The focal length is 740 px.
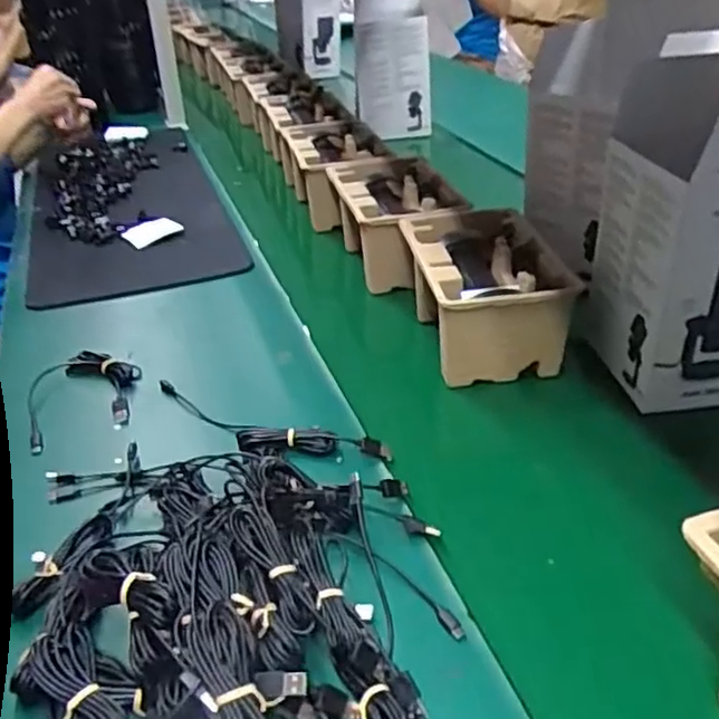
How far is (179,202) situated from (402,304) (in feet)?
1.470

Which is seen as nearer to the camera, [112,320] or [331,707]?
[331,707]

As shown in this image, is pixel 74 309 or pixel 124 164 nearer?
pixel 74 309

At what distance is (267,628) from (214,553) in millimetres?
59

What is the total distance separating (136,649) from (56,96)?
984 millimetres

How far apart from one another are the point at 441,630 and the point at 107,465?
0.345 meters

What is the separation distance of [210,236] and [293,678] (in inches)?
30.53

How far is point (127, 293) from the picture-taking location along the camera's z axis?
0.988 metres

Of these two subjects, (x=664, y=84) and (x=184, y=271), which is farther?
(x=184, y=271)

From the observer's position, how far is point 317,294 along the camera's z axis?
1.176 meters

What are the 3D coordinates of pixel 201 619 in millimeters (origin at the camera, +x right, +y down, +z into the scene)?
(-93, 153, 434)

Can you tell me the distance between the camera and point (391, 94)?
1533 millimetres

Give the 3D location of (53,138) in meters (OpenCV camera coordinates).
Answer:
(-0.578, -0.416, 1.392)

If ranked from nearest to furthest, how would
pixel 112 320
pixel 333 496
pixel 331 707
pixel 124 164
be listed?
pixel 331 707 → pixel 333 496 → pixel 112 320 → pixel 124 164

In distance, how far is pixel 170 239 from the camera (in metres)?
1.108

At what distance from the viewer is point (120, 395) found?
75.0cm

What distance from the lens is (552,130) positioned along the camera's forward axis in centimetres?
89.1

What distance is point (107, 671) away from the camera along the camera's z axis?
0.478 m

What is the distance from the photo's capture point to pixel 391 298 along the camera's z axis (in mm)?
956

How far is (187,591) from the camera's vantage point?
0.461 meters

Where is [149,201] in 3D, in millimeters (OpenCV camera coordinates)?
(-347, -261, 1217)

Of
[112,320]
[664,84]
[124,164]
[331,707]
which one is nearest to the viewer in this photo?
[331,707]

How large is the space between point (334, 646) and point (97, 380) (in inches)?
18.07
